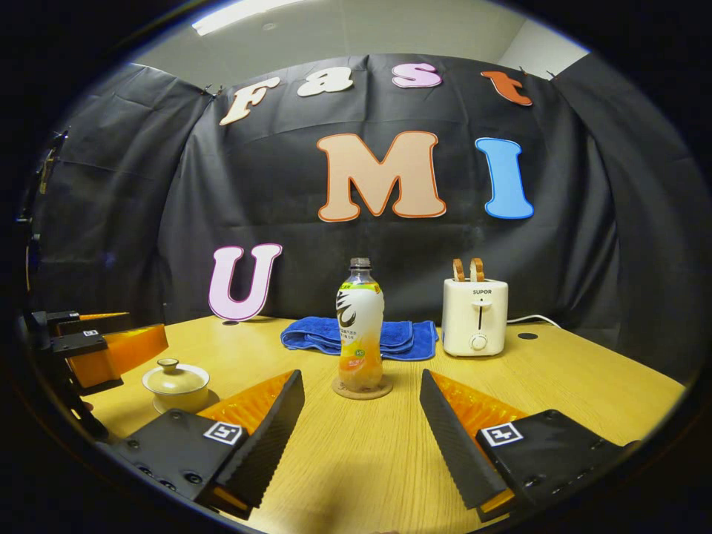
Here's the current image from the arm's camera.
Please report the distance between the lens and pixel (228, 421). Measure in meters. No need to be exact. 0.07 meters
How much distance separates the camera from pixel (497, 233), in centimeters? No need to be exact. 49 centimeters
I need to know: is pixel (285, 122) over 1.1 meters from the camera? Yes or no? no
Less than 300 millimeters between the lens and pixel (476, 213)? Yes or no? no
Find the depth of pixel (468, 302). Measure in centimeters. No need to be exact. 33 centimeters
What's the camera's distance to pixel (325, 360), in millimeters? 366 millimeters
